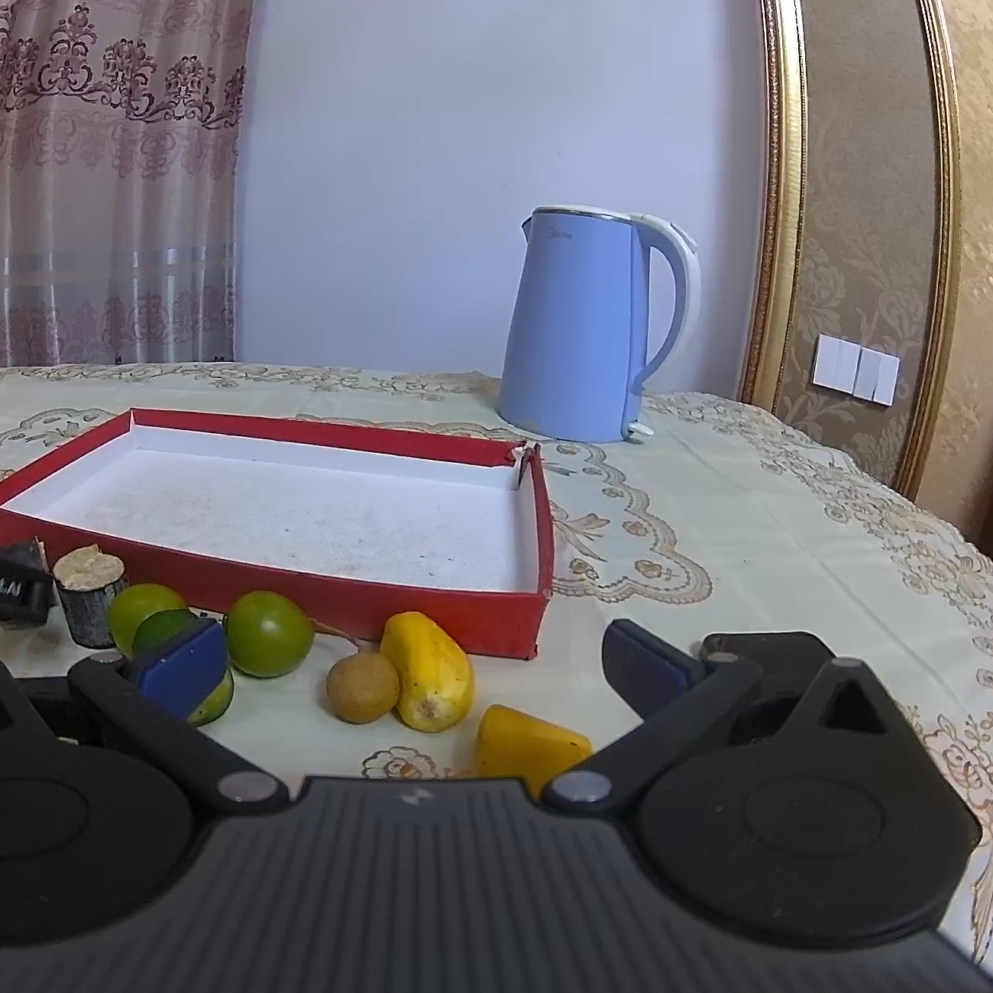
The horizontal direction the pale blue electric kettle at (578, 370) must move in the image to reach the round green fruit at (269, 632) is left.
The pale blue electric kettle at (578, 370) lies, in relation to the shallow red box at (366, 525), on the right side of it in the image.
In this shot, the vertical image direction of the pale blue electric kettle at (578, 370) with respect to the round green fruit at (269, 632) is up.
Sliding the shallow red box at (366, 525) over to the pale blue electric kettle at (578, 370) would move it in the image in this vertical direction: up.
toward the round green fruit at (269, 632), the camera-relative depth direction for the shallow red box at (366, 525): closer
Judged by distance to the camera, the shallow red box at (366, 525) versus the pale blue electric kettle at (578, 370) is closer.
